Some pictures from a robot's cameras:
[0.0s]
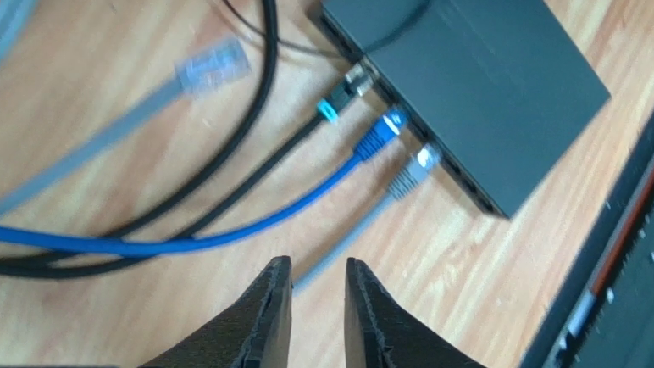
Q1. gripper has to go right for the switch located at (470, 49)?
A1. Yes.

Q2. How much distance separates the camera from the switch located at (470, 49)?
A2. Approximately 289 mm.

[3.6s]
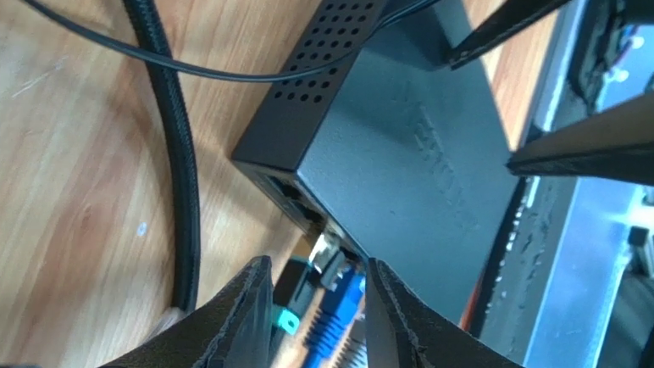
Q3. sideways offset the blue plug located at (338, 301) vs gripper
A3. Right 7 mm.

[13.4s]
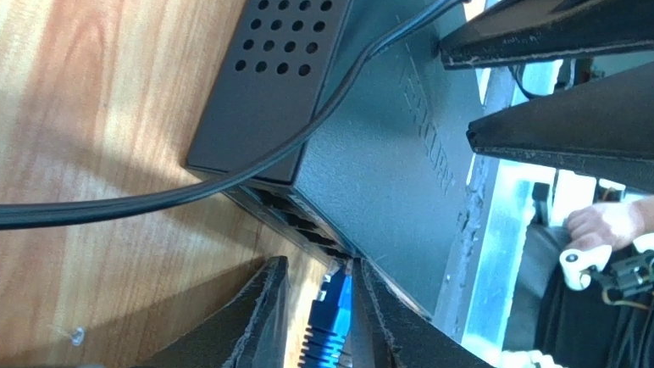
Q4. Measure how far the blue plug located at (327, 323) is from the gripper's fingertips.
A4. Approximately 15 mm.

